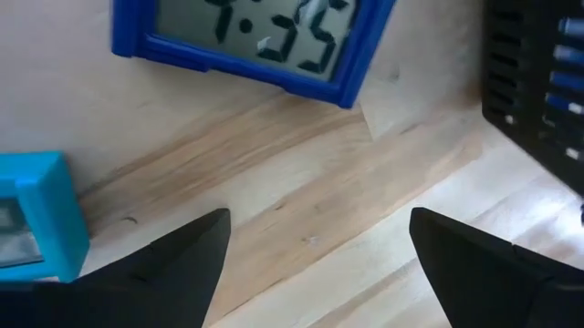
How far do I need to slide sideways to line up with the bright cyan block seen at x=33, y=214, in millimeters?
Something like 75 millimeters left.

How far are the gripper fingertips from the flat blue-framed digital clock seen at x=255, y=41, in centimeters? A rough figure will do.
About 7 centimeters straight-line.

